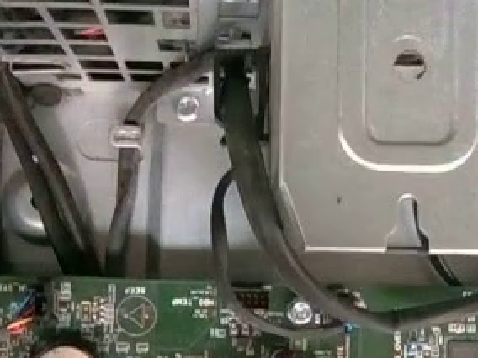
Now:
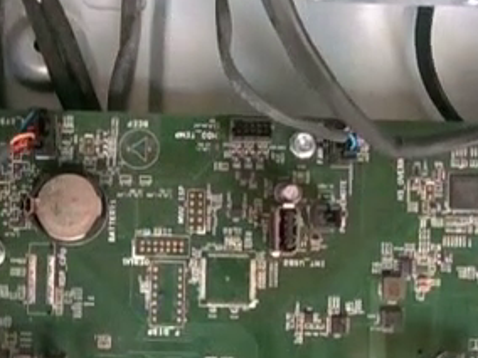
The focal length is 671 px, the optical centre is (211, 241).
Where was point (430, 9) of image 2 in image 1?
hidden
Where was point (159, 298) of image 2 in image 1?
out of view
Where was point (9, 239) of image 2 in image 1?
out of view
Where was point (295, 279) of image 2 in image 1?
out of view
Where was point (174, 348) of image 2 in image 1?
out of view
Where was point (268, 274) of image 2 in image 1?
out of view
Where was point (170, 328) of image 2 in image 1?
out of view
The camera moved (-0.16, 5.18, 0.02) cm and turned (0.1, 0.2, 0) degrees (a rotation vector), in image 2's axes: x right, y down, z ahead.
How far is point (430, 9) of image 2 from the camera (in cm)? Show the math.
In image 1: hidden, so can't triangulate
Depth by eye ≈ 21.2 cm
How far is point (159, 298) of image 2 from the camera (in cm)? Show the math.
In image 1: out of view, so can't triangulate
Depth by eye ≈ 20.5 cm
